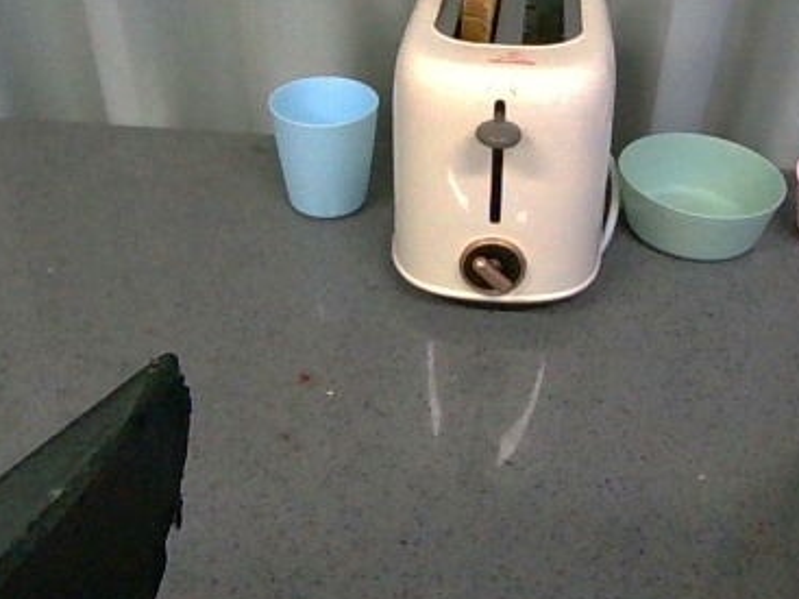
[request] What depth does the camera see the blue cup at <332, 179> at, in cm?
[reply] It's roughly 63.1 cm from the lens.
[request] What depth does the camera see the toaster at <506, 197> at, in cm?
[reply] It's roughly 50.1 cm from the lens.
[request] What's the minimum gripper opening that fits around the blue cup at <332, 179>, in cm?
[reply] Somewhere near 6.7 cm.
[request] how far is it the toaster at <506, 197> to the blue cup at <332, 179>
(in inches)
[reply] Roughly 7.0 in.
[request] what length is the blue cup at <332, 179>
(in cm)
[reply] My estimate is 10.9 cm.
